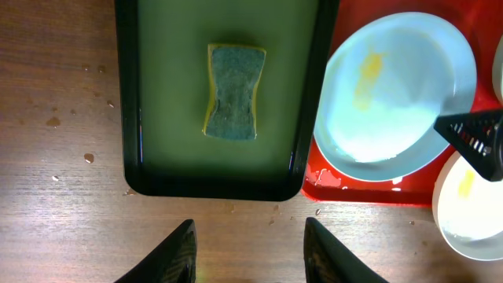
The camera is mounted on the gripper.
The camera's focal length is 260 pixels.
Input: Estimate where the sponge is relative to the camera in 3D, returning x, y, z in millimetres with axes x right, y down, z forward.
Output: (-14, -76, 241)
